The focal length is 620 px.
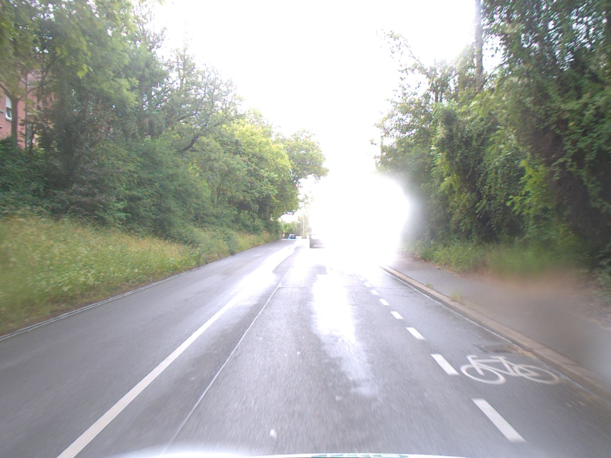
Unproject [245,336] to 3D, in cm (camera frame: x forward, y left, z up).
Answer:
(855, 82, -141)

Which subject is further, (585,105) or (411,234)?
(411,234)

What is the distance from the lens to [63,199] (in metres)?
20.1

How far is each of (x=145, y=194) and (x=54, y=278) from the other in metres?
12.5

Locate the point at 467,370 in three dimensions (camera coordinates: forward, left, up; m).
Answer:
(6.62, -1.76, -1.46)

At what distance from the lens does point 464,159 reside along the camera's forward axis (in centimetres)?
1799

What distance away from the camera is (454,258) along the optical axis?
1997 cm

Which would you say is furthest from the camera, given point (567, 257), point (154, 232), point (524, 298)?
point (154, 232)

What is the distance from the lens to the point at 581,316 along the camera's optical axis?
9348 mm

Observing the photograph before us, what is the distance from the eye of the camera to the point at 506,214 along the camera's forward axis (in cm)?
1888

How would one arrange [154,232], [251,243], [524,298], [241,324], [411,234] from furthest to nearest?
[251,243]
[411,234]
[154,232]
[524,298]
[241,324]

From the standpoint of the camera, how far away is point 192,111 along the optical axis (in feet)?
116

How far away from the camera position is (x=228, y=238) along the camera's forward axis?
40.4 meters

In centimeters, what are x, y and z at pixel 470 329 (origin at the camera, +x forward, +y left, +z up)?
(936, -252, -146)

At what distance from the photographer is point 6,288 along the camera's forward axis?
36.7ft

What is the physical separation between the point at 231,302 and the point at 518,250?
7.17 m

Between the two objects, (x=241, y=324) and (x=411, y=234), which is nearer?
(x=241, y=324)

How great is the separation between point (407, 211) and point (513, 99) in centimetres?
2228

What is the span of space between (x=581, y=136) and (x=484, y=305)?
330 centimetres

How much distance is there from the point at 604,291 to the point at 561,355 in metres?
3.65

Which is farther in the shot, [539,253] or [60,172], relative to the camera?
[60,172]

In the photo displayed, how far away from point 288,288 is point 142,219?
12.5m

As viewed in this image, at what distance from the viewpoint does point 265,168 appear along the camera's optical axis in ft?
215
